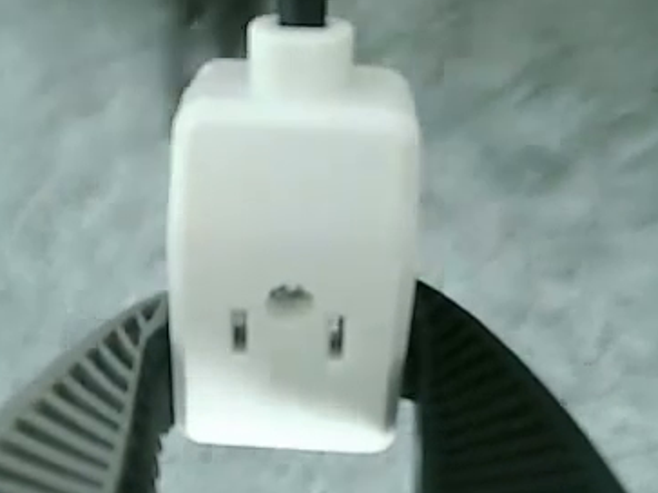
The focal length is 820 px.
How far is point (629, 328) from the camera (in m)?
0.211
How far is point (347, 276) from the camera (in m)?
0.104
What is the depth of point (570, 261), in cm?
20.4
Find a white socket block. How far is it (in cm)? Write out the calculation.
Position in the image: (290, 227)
Endpoints: (281, 448), (303, 30)
Apparent span = √((303 − 281)² + (448 − 30)²) = 419 px
Actual span ≈ 5.7 cm
Distance from the camera = focal length × actual span ÷ apparent span = 820 × 5.7 ÷ 419 = 11.2 cm
